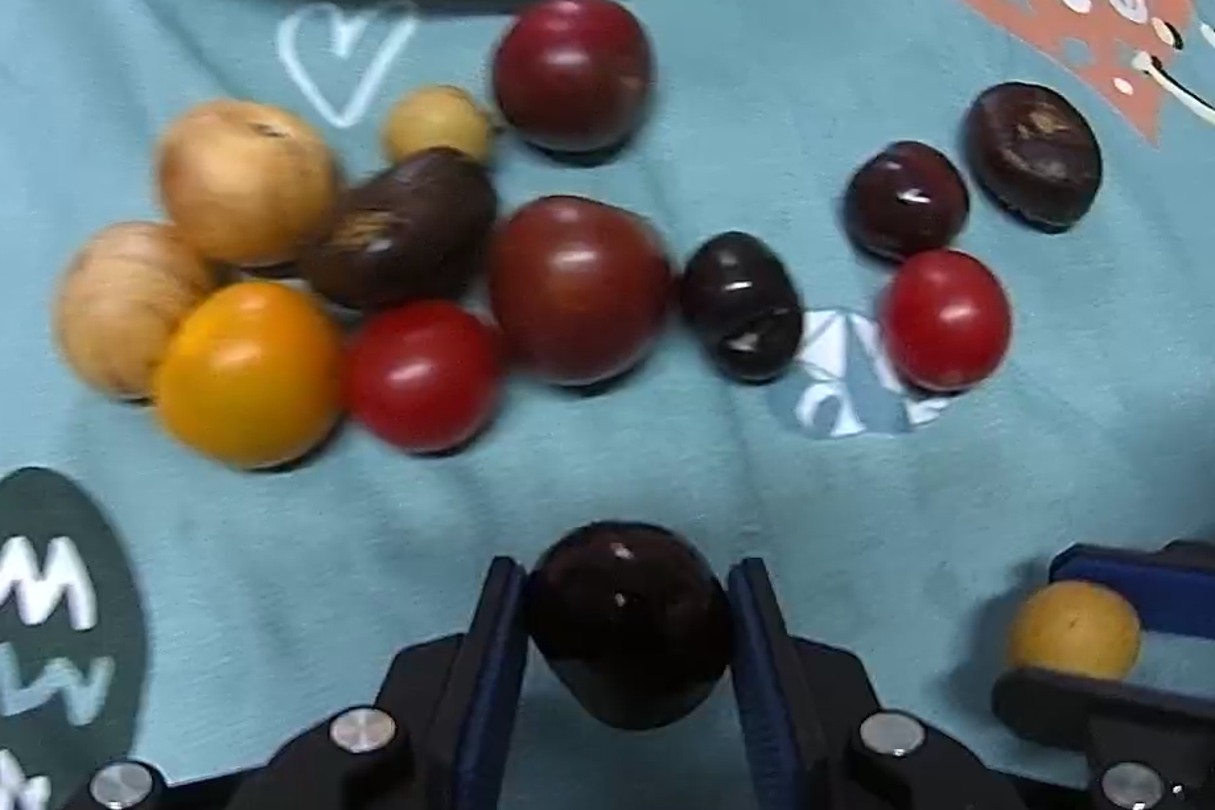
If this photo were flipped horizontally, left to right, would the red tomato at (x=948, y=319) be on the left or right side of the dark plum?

left

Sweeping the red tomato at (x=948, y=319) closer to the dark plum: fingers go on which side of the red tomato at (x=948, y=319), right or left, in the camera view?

right

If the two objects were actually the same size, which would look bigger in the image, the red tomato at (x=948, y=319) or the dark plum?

the dark plum

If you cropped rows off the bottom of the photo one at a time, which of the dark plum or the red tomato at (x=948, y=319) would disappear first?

the dark plum

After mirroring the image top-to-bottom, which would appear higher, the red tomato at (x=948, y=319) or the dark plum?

the dark plum

